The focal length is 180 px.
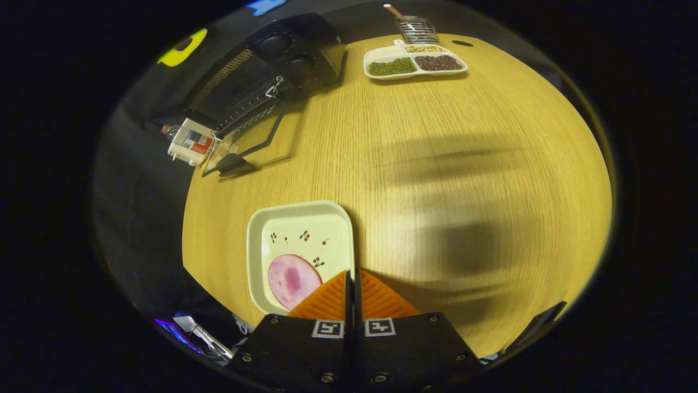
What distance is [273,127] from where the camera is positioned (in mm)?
198

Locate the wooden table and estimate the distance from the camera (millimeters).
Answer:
[464,163], 131 millimeters

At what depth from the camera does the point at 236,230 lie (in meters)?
0.25

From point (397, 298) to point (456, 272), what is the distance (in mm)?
61

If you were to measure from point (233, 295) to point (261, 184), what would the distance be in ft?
0.81

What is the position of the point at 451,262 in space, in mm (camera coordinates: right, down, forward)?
(82, 58, 118)

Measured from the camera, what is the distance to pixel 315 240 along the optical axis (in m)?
0.17

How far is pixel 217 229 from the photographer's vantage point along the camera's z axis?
28.6 cm

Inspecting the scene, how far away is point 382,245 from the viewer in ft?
0.48

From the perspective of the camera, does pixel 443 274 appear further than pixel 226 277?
No

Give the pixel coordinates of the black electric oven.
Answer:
(273, 60)

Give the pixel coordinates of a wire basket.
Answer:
[417,27]

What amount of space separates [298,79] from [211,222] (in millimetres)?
378

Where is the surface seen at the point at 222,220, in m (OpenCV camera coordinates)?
(-0.261, 0.046, 0.281)

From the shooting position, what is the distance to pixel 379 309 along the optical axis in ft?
0.27

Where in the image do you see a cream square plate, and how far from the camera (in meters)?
(297, 228), 0.186 meters

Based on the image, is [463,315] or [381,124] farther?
[381,124]

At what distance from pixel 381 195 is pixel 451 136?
0.10 metres

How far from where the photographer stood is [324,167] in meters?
0.20

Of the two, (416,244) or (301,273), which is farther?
(301,273)

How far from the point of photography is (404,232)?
141 mm
